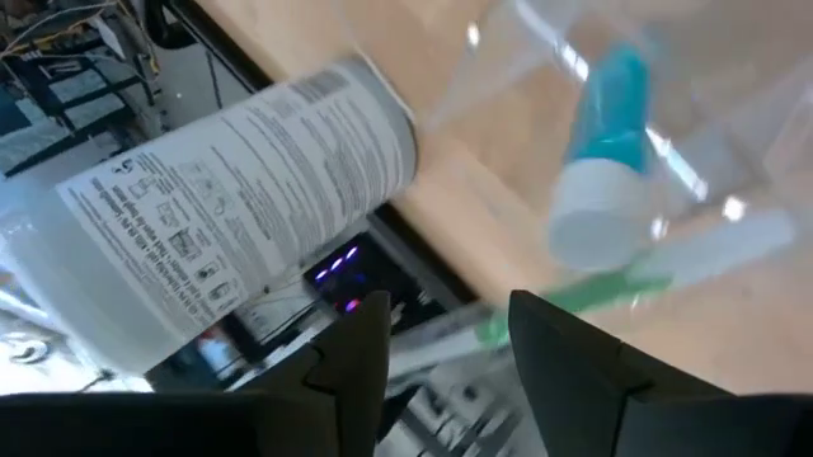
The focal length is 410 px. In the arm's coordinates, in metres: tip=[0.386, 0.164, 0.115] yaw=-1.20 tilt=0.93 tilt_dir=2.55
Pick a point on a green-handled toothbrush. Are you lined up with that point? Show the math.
Green-handled toothbrush: at (596, 295)
Where the gripper would land, going straight down: (652, 134)
Error right in the picture: about 0.024 m, ignoring height (the point only appears left of the landing spot because of the viewpoint)
Error up in the picture: about -0.006 m
Picture right, in the arm's axes = (cos(yaw), sin(yaw)) = (cos(-1.20), sin(-1.20)) = (0.362, -0.932)
Picture up, in the arm's axes = (-sin(yaw), cos(yaw)) = (0.932, 0.362)
Move = error right * picture right + error up * picture up = 0.024 * (0.362, -0.932) + (-0.006) * (0.932, 0.362) = (0.003, -0.025) m
New position = tip + move = (0.386, 0.164) + (0.003, -0.025) = (0.389, 0.139) m
Distance to move = sqrt(0.003^2 + (-0.025)^2) = 0.025 m
Lined up (within 0.02 m)? 0.025 >= 0.02, so no
